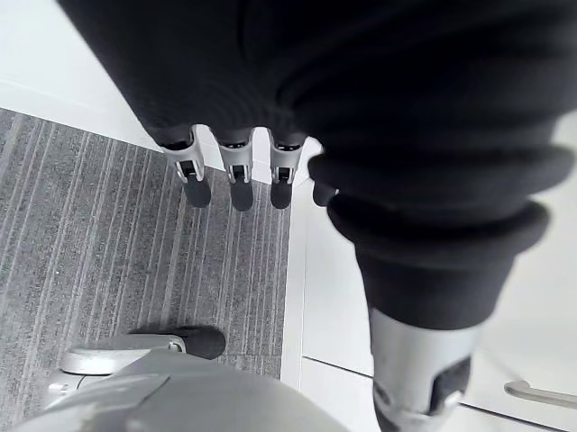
**In this picture, how far from the camera is the point at (31, 283)? Reply in plain English.**
The camera is 485 millimetres from the point at (31, 283).

**distance from camera to the floor at (108, 270)? Reply in plain English.**
About 535 millimetres from the camera.

**Does the gap between the lens and the point at (87, 202) exceed 310 millimetres? Reply YES or NO.**
YES.

**what is distance of the point at (71, 121) to the camera
Reply in plain English.**
Roughly 543 millimetres.

**Is the point at (77, 178) less than 1300 millimetres out from the lens? Reply YES or NO.**
YES.

**The floor at (108, 270) to the point at (31, 283), how far? Reply in plain English.**
~120 millimetres

**Range to the point at (106, 217)? Reply in plain English.**
Approximately 548 millimetres.

